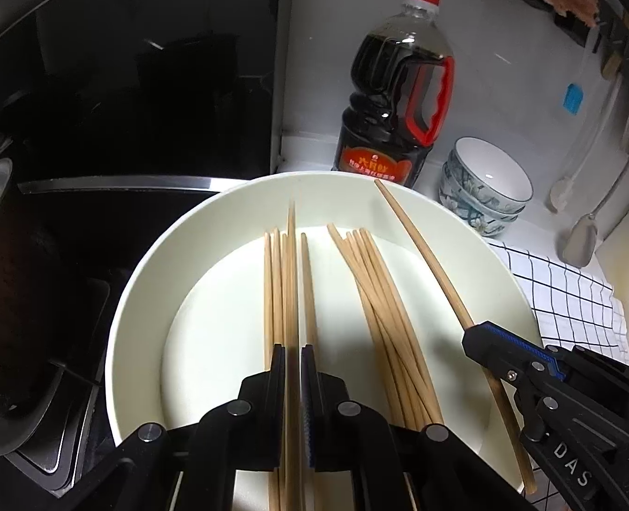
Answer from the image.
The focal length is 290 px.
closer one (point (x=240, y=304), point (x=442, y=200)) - point (x=240, y=304)
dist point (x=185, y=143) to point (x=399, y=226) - 24.7 centimetres
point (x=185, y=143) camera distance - 28.5 centimetres
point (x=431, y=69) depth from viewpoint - 20.0 centimetres
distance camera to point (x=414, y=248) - 26.2 centimetres
